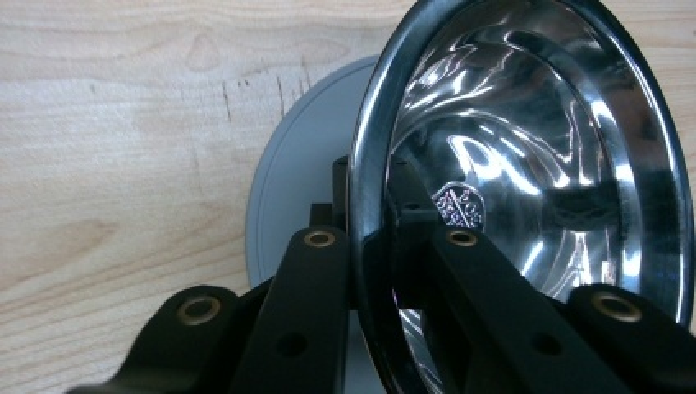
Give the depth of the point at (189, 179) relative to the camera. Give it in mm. around 128 mm
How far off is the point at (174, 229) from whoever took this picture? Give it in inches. around 4.9 in
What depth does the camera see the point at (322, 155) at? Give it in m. around 0.139 m
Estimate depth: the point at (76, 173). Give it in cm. around 11.8 cm
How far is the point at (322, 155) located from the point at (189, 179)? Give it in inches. around 1.9 in
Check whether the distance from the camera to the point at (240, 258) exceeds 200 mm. no
